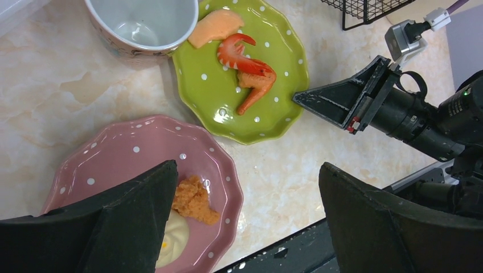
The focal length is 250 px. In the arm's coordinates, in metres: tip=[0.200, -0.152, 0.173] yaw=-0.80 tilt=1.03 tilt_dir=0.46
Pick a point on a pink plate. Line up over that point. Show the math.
Pink plate: pixel (135, 144)
Going straight down, the gripper lands at: (184, 163)
Offset right in the picture ~ -0.053 m
Offset up in the picture ~ 0.020 m
Picture right, in the arm's axes = (cos(yaw), sin(yaw)) = (cos(-0.80), sin(-0.80)) = (0.697, -0.717)
Picture up, in the arm's axes = (-sin(yaw), cos(yaw)) = (0.717, 0.697)
Move = offset right * picture right + offset up * picture up = -0.053 * (0.697, -0.717) + 0.020 * (0.717, 0.697) = (-0.023, 0.052) m
Goal = tip + move = (0.200, -0.152) + (-0.023, 0.052) = (0.177, -0.100) m
Distance to move = sqrt((-0.023)**2 + 0.052**2) = 0.057 m
Lined up before the move (within 0.02 m)? 0.057 >= 0.02, so no
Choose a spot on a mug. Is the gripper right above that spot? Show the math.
Mug: pixel (143, 28)
Going straight down, the gripper lands at: (184, 163)
Offset right in the picture ~ -0.052 m
Offset up in the picture ~ 0.151 m
Picture right, in the arm's axes = (cos(yaw), sin(yaw)) = (cos(-0.80), sin(-0.80)) = (0.697, -0.717)
Picture up, in the arm's axes = (-sin(yaw), cos(yaw)) = (0.717, 0.697)
Move = offset right * picture right + offset up * picture up = -0.052 * (0.697, -0.717) + 0.151 * (0.717, 0.697) = (0.072, 0.143) m
Goal = tip + move = (0.200, -0.152) + (0.072, 0.143) = (0.272, -0.009) m
Distance to move = sqrt(0.072**2 + 0.143**2) = 0.160 m
Lined up (within 0.02 m)? 0.160 >= 0.02, so no
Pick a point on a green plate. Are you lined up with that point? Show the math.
Green plate: pixel (212, 95)
Going straight down, the gripper lands at: (184, 163)
Offset right in the picture ~ 0.031 m
Offset up in the picture ~ 0.084 m
Picture right, in the arm's axes = (cos(yaw), sin(yaw)) = (cos(-0.80), sin(-0.80)) = (0.697, -0.717)
Picture up, in the arm's axes = (-sin(yaw), cos(yaw)) = (0.717, 0.697)
Move = offset right * picture right + offset up * picture up = 0.031 * (0.697, -0.717) + 0.084 * (0.717, 0.697) = (0.082, 0.036) m
Goal = tip + move = (0.200, -0.152) + (0.082, 0.036) = (0.282, -0.116) m
Distance to move = sqrt(0.082**2 + 0.036**2) = 0.090 m
Lined up (within 0.02 m)? 0.090 >= 0.02, so no
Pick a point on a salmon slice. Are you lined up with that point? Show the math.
Salmon slice: pixel (220, 25)
Going straight down, the gripper lands at: (184, 163)
Offset right in the picture ~ 0.034 m
Offset up in the picture ~ 0.169 m
Picture right, in the arm's axes = (cos(yaw), sin(yaw)) = (cos(-0.80), sin(-0.80)) = (0.697, -0.717)
Picture up, in the arm's axes = (-sin(yaw), cos(yaw)) = (0.717, 0.697)
Move = offset right * picture right + offset up * picture up = 0.034 * (0.697, -0.717) + 0.169 * (0.717, 0.697) = (0.145, 0.093) m
Goal = tip + move = (0.200, -0.152) + (0.145, 0.093) = (0.345, -0.059) m
Distance to move = sqrt(0.145**2 + 0.093**2) = 0.172 m
Lined up (within 0.02 m)? 0.172 >= 0.02, so no
